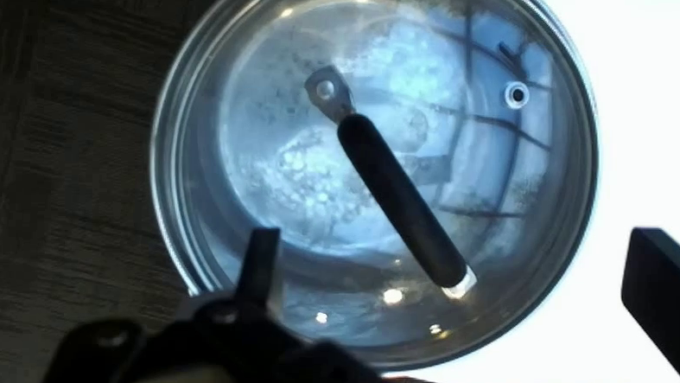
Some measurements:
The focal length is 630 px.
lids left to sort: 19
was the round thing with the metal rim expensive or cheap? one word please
unknown
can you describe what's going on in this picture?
a round, see-through lid with a metal rim and a black bar handle takes up most of the view. it lies across a dark, wood-like area on the left and a bright white area on the right. dark gripper parts poke in at the bottom and right edges.
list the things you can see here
a clear round lid with a black handle, dark gripper parts, a dark wood-like surface and a bright white area.
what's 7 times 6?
it's 42
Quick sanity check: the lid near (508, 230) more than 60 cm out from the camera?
no
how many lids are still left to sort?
19 lids
